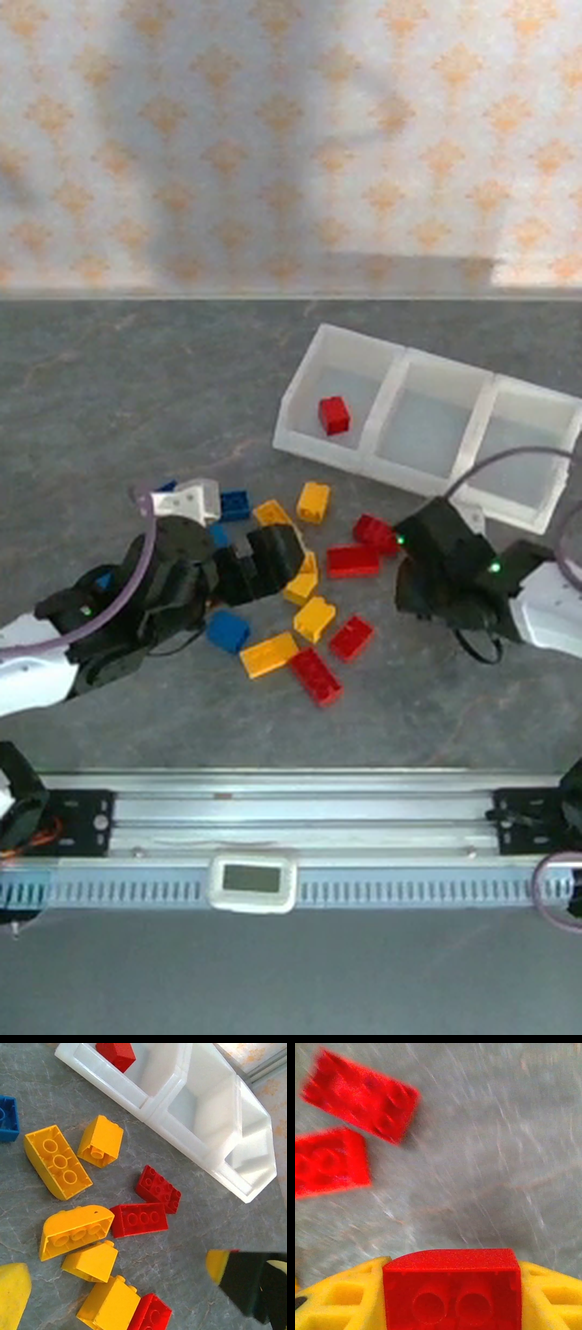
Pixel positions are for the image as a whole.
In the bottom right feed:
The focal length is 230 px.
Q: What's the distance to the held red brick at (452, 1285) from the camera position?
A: 0.078 m
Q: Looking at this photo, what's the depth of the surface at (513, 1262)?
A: 0.080 m
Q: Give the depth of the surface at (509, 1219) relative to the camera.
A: 0.131 m
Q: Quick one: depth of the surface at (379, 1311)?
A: 0.066 m
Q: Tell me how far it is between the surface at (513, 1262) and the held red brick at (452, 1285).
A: 0.023 m
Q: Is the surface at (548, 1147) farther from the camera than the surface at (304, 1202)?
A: no
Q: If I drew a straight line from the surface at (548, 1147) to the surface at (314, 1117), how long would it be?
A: 0.147 m
